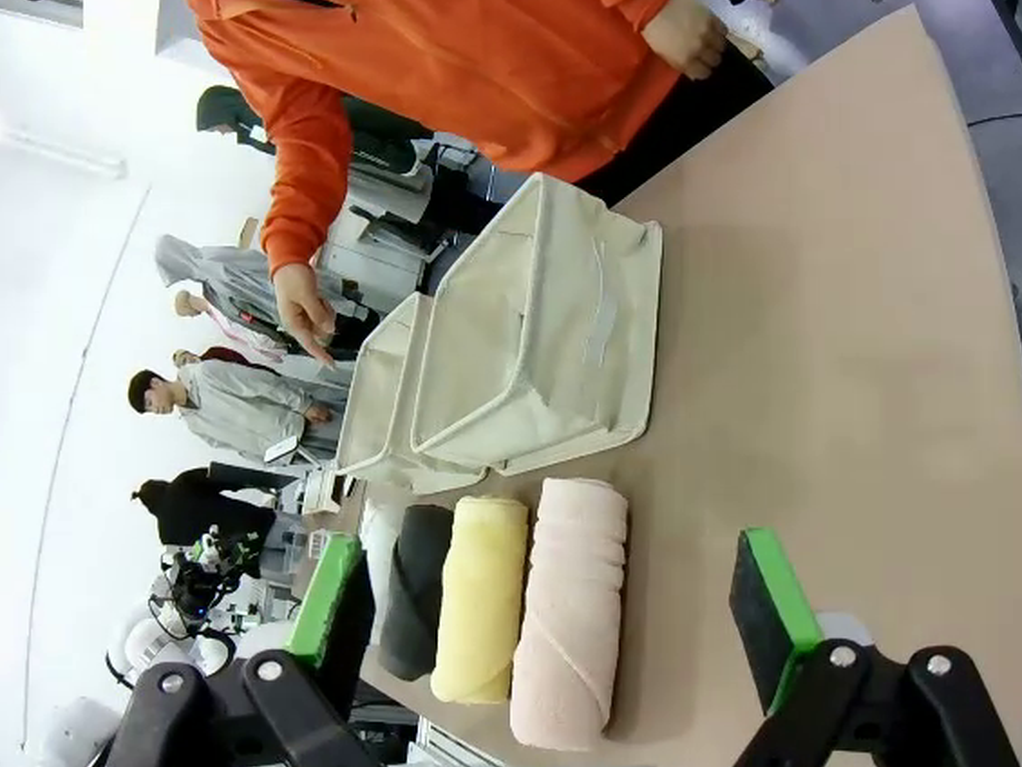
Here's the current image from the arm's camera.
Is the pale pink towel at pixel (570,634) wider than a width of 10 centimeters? Nope.
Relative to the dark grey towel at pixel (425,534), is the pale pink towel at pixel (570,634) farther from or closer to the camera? Closer.
